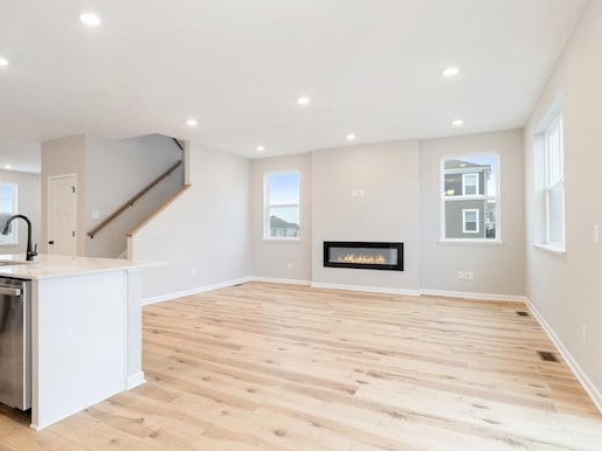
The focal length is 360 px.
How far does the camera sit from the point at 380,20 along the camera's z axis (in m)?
2.64

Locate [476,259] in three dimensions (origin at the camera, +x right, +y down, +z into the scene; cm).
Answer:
(285, 57, 605)

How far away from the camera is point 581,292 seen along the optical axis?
2.78 meters

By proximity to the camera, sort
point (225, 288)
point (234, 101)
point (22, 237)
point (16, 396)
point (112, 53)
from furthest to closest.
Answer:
1. point (22, 237)
2. point (225, 288)
3. point (234, 101)
4. point (112, 53)
5. point (16, 396)

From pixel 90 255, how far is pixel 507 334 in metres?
5.85

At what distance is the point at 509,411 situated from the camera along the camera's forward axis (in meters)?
2.33

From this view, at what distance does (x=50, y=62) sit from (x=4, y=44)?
0.35 meters

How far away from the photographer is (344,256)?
684 centimetres

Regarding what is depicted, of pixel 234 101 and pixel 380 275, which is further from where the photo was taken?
pixel 380 275

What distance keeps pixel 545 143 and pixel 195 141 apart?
5126 mm

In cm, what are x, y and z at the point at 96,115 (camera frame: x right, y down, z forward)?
(-271, -146, 456)

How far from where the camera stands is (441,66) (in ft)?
11.3

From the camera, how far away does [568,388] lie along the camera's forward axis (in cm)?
269

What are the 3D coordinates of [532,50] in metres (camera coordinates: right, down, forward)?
(1.97, -1.49, 3.20)

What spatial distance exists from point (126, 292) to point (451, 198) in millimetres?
5474

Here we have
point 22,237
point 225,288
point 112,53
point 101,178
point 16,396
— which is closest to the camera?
point 16,396

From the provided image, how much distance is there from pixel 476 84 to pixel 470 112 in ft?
3.38

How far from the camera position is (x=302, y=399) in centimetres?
243

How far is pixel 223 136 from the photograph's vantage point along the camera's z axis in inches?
230

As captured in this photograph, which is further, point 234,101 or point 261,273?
point 261,273

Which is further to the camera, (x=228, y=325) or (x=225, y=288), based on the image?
(x=225, y=288)

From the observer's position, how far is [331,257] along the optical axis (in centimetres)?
693

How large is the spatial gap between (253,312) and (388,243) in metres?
2.82
